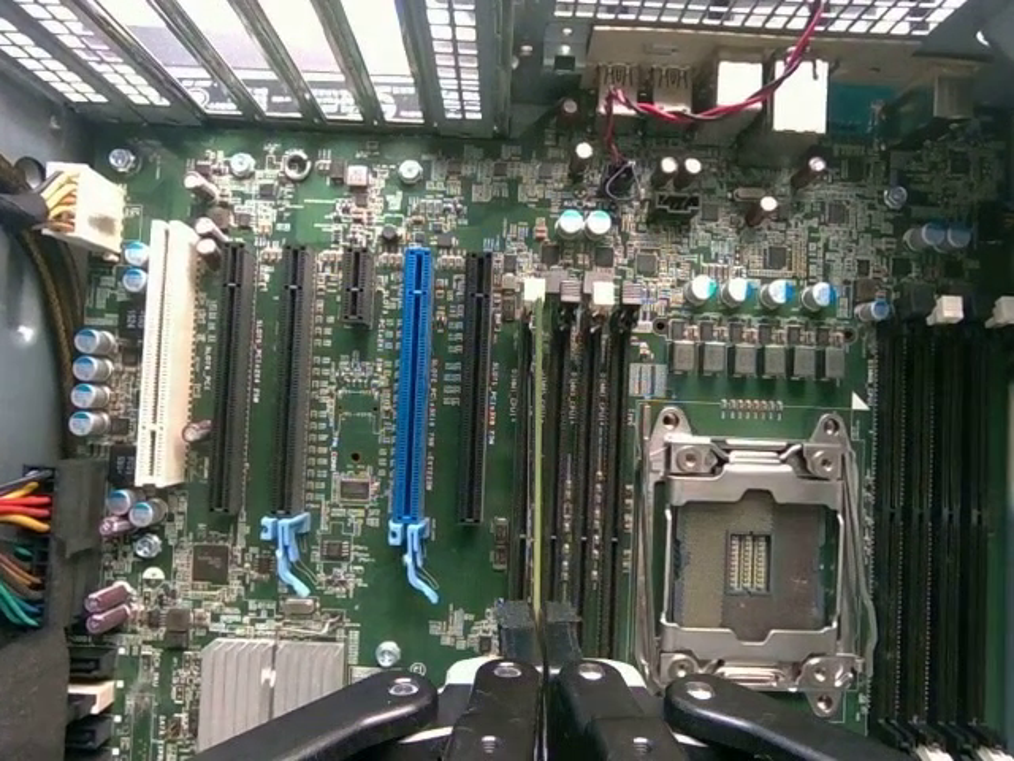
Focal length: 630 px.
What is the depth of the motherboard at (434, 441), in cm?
21.8
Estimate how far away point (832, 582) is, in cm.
21.2
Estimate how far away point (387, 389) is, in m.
0.215
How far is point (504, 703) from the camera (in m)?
0.097
